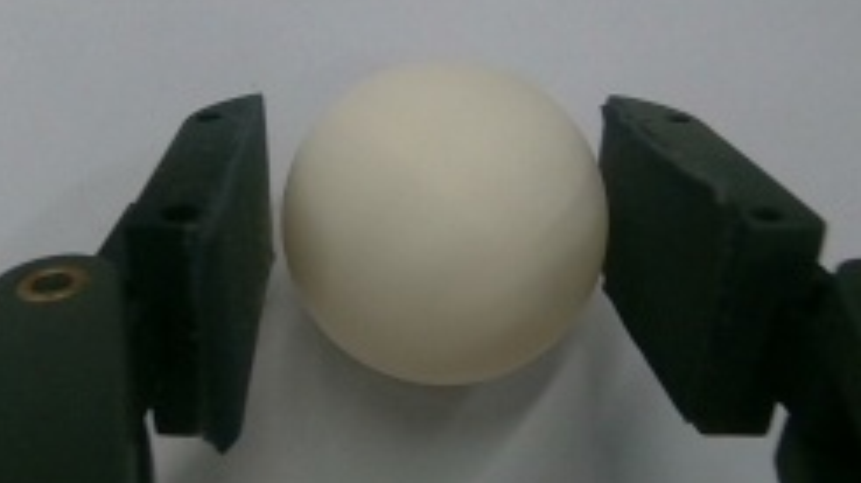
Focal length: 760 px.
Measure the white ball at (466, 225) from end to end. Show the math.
True span ≈ 3.7 cm
Endpoints: (285, 225), (607, 225)
Span in the image = 607 - 285 = 322 px
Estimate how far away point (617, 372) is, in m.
0.110
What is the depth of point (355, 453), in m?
0.102
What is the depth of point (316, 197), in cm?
8.3
